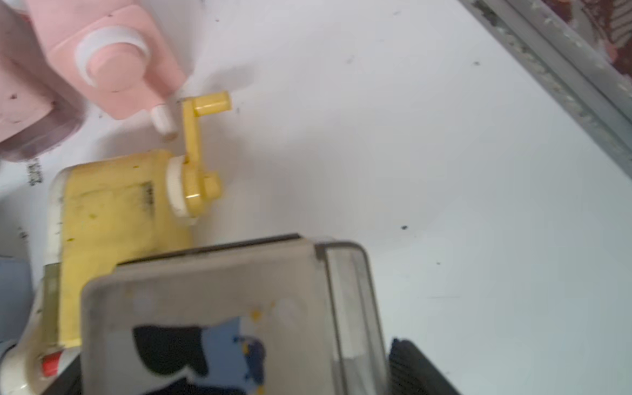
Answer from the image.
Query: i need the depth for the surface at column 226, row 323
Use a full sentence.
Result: The distance from the camera to the surface at column 226, row 323 is 7.0 centimeters.
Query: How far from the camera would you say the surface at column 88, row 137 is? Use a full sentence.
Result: The surface at column 88, row 137 is at a depth of 21.6 centimeters.
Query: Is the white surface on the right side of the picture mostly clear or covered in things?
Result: It is mostly clear, with just a few small dark specks on it.
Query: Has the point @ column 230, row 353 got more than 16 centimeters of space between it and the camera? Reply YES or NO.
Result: NO
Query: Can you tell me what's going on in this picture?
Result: A pale boxy object with a cartoon-like design is close to the camera above a white surface, with pink and yellow hand-cranked items beside it.
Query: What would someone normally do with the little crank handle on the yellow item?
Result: Turn it by hand
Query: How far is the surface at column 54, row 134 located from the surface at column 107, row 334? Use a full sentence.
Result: As the crow flies, the surface at column 54, row 134 to the surface at column 107, row 334 is 19.2 centimeters.
